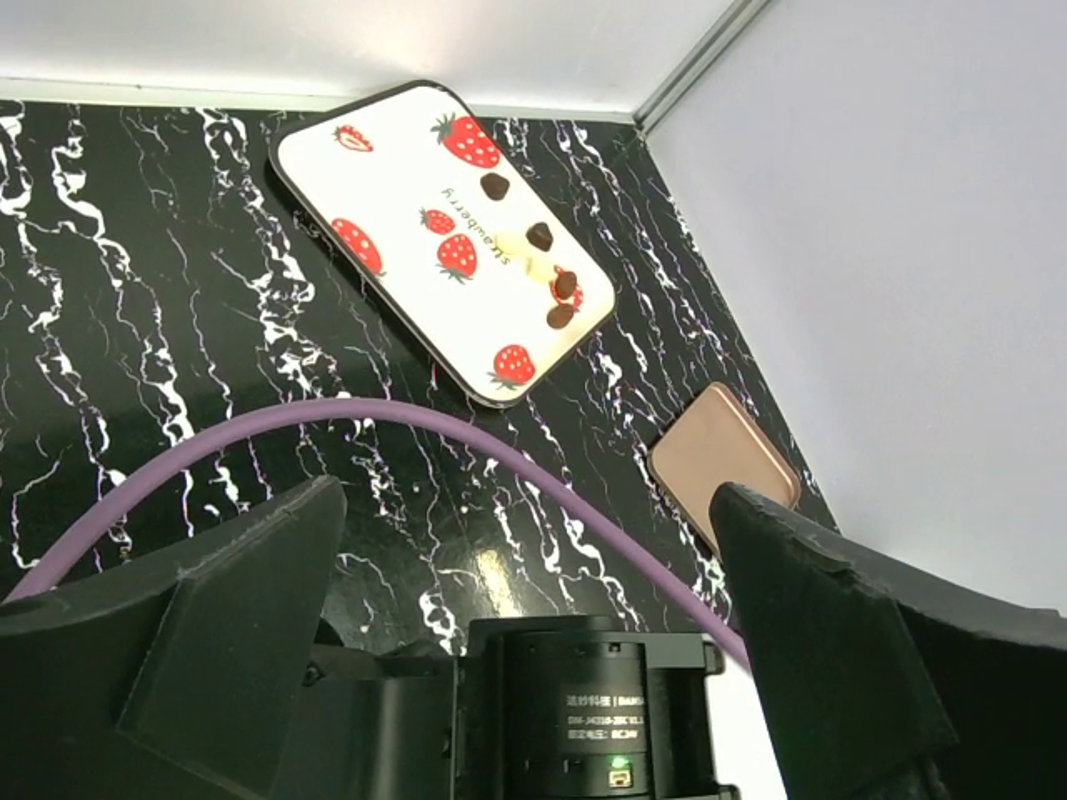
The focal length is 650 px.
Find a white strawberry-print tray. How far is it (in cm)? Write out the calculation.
Location: (397, 170)
Edges: (344, 108), (558, 361)
Size in pixels = sqrt((558 - 344)^2 + (361 - 108)^2) = 331 px
Actual size ≈ 35.4 cm
Distance = focal length * actual size / size in pixels = 650 * 35.4 / 331 = 69.5 cm
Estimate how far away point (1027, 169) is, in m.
0.666
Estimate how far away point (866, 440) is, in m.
0.862
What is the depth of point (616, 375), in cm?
75.9
